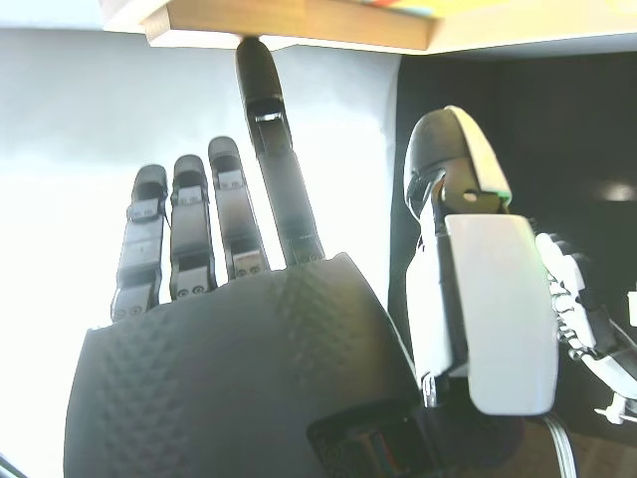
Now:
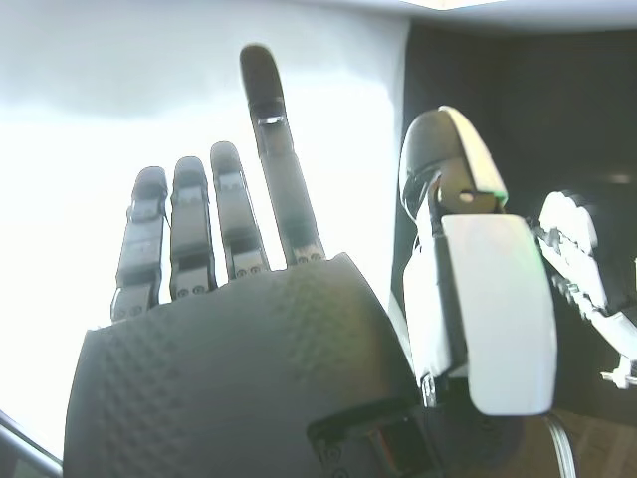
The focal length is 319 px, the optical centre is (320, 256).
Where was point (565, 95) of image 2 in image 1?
[557, 123]
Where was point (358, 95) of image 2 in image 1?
[351, 129]
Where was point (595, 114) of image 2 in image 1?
[587, 142]
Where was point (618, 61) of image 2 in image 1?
[607, 91]
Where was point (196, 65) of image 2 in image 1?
[190, 112]
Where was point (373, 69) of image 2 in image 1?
[365, 103]
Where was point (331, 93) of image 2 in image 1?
[324, 129]
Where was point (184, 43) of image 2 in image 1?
[178, 92]
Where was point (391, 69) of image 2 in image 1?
[383, 102]
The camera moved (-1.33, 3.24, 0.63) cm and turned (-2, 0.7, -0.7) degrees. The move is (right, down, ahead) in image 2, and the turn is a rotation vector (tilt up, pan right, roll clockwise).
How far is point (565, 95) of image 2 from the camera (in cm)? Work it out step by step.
In image 1: (557, 123)
Lens distortion: too large to triangulate
Depth ≈ 48.8 cm
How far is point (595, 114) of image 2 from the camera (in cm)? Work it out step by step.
In image 1: (587, 142)
Lens distortion: too large to triangulate
Depth ≈ 46.8 cm
